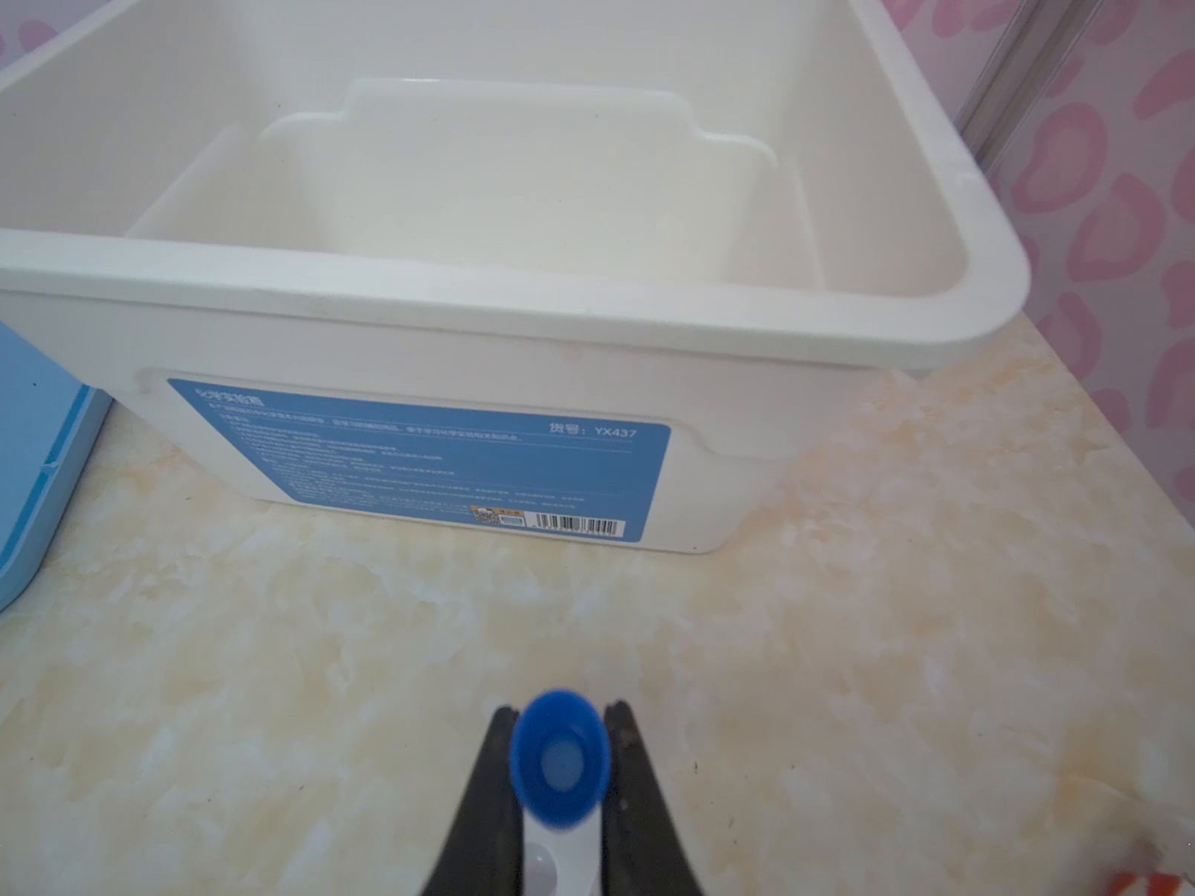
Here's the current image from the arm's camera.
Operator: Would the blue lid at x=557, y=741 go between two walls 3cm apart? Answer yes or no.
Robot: Yes
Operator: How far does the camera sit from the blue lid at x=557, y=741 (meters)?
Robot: I'd estimate 0.076m.
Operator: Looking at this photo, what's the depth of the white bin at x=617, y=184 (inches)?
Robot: The depth is 12.1in.
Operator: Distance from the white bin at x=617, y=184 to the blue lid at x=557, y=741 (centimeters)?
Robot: It comes to 30.4cm.
